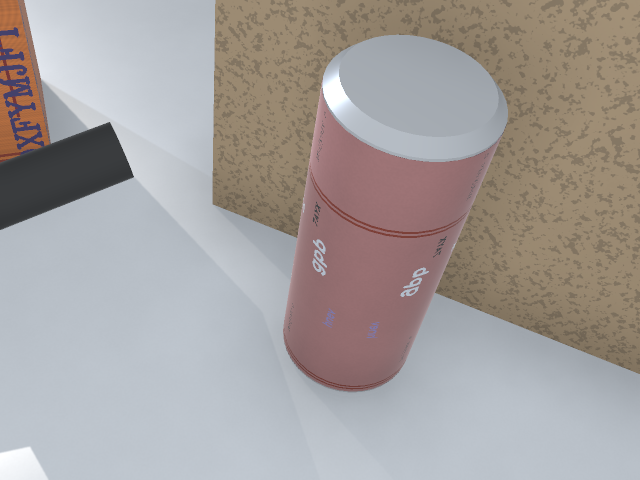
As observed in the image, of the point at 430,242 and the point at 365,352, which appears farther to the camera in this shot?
the point at 365,352

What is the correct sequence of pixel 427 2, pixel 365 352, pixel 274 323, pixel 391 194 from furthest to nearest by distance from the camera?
pixel 274 323
pixel 365 352
pixel 427 2
pixel 391 194

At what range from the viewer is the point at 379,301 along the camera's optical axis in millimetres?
229

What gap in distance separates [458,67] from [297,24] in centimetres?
7.1

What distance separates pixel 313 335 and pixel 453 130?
0.104m

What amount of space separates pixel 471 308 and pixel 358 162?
14.9 cm

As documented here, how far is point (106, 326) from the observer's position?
28.6 cm

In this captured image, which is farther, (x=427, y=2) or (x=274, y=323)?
(x=274, y=323)

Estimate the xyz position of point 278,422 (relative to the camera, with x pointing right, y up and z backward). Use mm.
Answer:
(-16, -70, -269)

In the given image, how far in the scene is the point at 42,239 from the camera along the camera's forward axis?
310mm

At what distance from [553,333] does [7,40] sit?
259mm

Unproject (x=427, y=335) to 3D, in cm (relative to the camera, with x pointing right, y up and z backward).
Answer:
(4.6, -4.1, -30.3)

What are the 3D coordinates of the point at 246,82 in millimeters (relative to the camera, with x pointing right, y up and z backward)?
(-29, 62, -275)

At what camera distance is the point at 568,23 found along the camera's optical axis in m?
0.211

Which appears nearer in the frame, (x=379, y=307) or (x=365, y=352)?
(x=379, y=307)

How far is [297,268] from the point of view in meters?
0.248

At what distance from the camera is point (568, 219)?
26.1 cm

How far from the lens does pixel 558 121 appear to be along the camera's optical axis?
0.770ft

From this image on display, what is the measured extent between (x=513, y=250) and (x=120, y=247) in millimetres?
169

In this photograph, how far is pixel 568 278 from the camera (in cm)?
28.2

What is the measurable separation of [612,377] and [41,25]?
35.7 cm

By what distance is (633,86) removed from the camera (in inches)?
8.52

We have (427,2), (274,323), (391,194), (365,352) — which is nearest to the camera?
(391,194)
